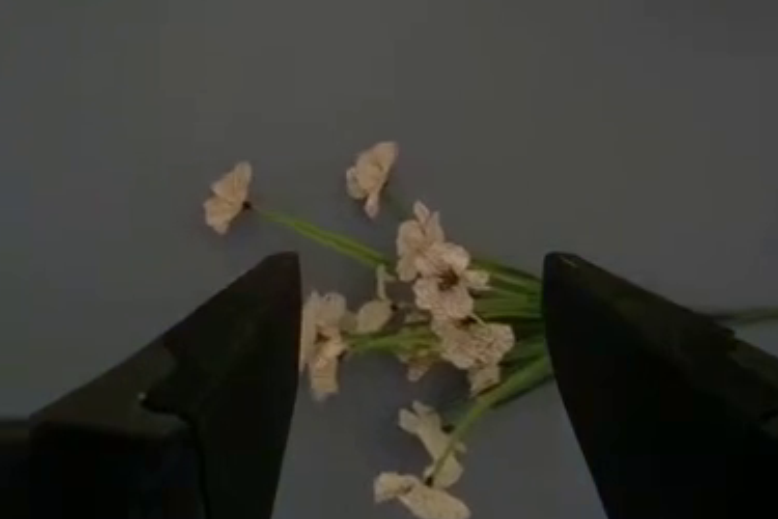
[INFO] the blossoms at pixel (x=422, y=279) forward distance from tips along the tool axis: 148 mm
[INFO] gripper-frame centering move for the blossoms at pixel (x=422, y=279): 13 mm to the right; 81 mm down
